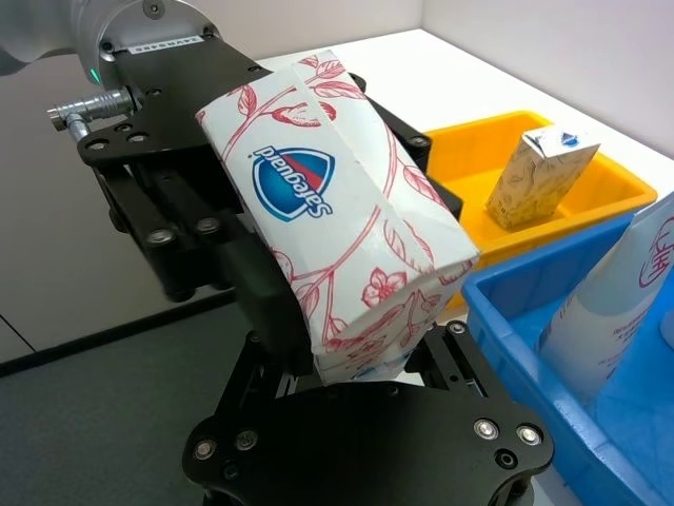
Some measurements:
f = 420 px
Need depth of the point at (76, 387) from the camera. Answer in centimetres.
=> It's about 122.4 cm away.
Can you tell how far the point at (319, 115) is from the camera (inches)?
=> Looks like 4.3 in.
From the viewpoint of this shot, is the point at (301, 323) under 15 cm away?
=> yes
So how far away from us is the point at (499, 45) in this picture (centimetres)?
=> Roughly 66.8 cm.
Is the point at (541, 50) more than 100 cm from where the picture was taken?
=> no
